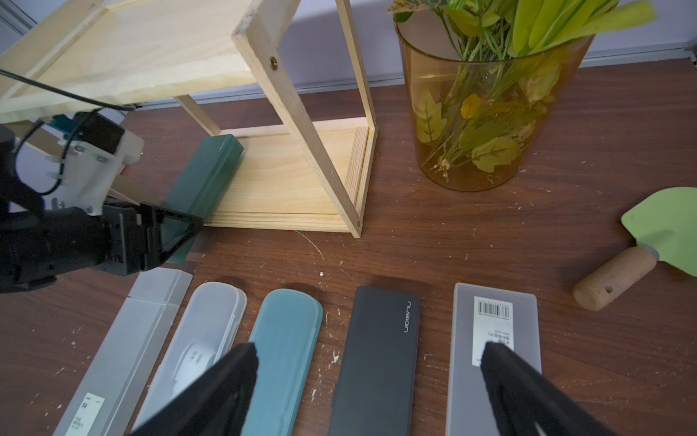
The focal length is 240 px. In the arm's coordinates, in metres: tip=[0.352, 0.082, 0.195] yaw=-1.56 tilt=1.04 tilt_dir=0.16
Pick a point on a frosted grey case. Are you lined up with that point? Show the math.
Frosted grey case: at (470, 414)
Where the gripper would land if it went straight down: (400, 372)
Gap right in the image ≈ 0.054 m
Gap up in the image ≈ -0.028 m
Image right, in the arm's axes = (cos(yaw), sin(yaw)) = (cos(-1.56), sin(-1.56)) = (0.011, -1.000)
Image up, in the arm's axes = (-sin(yaw), cos(yaw)) = (1.000, 0.011)
Move = gap right × image right + gap up × image up = 0.054 × (0.011, -1.000) + (-0.028) × (1.000, 0.011) = (-0.027, -0.054) m
New position = tip + move = (0.352, 0.082) + (-0.027, -0.054) = (0.325, 0.028) m
Length of the move = √((-0.027)² + (-0.054)²) = 0.060 m
Lined up (within 0.02 m)? 0.060 ≥ 0.02, so no
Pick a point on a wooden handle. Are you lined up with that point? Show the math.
Wooden handle: at (630, 265)
Where the gripper would land if it went straight down: (400, 372)
Gap right in the image ≈ 0.211 m
Gap up in the image ≈ 0.077 m
Image right, in the arm's axes = (cos(yaw), sin(yaw)) = (cos(-1.56), sin(-1.56)) = (0.011, -1.000)
Image up, in the arm's axes = (-sin(yaw), cos(yaw)) = (1.000, 0.011)
Move = gap right × image right + gap up × image up = 0.211 × (0.011, -1.000) + 0.077 × (1.000, 0.011) = (0.079, -0.210) m
New position = tip + move = (0.352, 0.082) + (0.079, -0.210) = (0.431, -0.128) m
Length of the move = √(0.079² + (-0.210)²) = 0.224 m
Lined up (within 0.02 m)? 0.224 ≥ 0.02, so no
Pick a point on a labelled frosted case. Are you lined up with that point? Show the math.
Labelled frosted case: at (207, 330)
Where the gripper would land if it went straight down: (400, 372)
Gap right in the image ≈ -0.239 m
Gap up in the image ≈ 0.043 m
Image right, in the arm's axes = (cos(yaw), sin(yaw)) = (cos(-1.56), sin(-1.56)) = (0.011, -1.000)
Image up, in the arm's axes = (-sin(yaw), cos(yaw)) = (1.000, 0.011)
Move = gap right × image right + gap up × image up = -0.239 × (0.011, -1.000) + 0.043 × (1.000, 0.011) = (0.040, 0.239) m
New position = tip + move = (0.352, 0.082) + (0.040, 0.239) = (0.392, 0.321) m
Length of the move = √(0.040² + 0.239²) = 0.242 m
Lined up (within 0.02 m)? 0.242 ≥ 0.02, so no
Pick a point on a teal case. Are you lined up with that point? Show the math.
Teal case: at (289, 320)
Where the gripper would land if it went straight down: (400, 372)
Gap right in the image ≈ -0.124 m
Gap up in the image ≈ 0.049 m
Image right, in the arm's axes = (cos(yaw), sin(yaw)) = (cos(-1.56), sin(-1.56)) = (0.011, -1.000)
Image up, in the arm's axes = (-sin(yaw), cos(yaw)) = (1.000, 0.011)
Move = gap right × image right + gap up × image up = -0.124 × (0.011, -1.000) + 0.049 × (1.000, 0.011) = (0.048, 0.125) m
New position = tip + move = (0.352, 0.082) + (0.048, 0.125) = (0.400, 0.207) m
Length of the move = √(0.048² + 0.125²) = 0.134 m
Lined up (within 0.02 m)? 0.134 ≥ 0.02, so no
